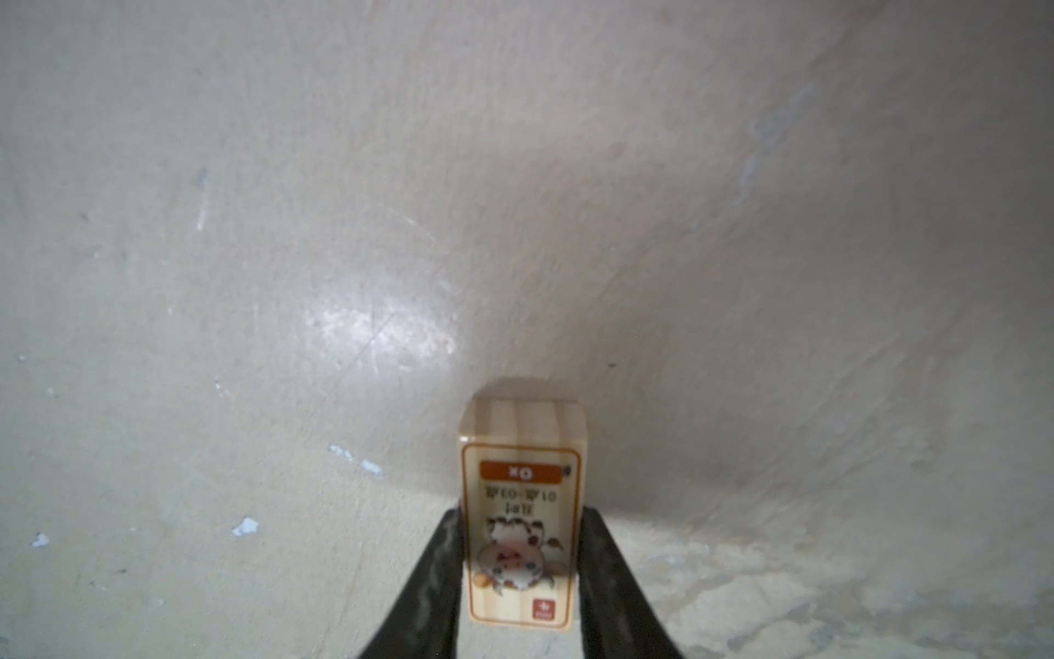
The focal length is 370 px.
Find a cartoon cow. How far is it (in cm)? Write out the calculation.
Position in the image: (514, 564)
Endpoints: (480, 551), (565, 564)
Apparent span = √((565 - 480)² + (564 - 551)²) = 86 px
Real span ≈ 2.1 cm
Depth = focal length · real span / apparent span = 370 · 2.1 / 86 = 9.0 cm
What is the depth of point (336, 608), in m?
0.128
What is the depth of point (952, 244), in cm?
7.3
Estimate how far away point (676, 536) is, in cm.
10.5
